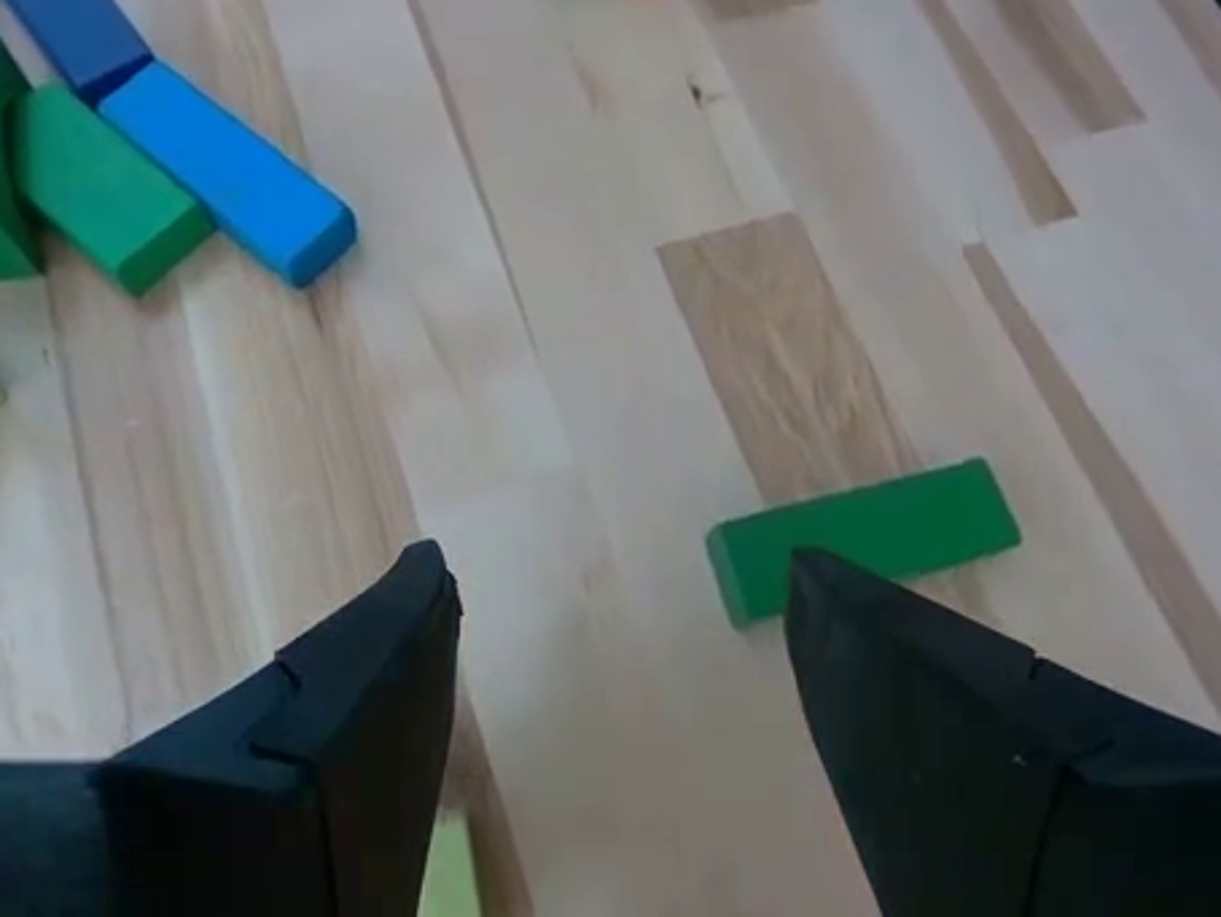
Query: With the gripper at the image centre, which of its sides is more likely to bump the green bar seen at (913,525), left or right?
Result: right
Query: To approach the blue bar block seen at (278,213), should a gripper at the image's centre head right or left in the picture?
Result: left
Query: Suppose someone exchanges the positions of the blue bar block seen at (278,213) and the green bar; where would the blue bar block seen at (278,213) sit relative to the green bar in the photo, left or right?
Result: right
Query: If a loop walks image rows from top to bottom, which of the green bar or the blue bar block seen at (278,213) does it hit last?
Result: the green bar
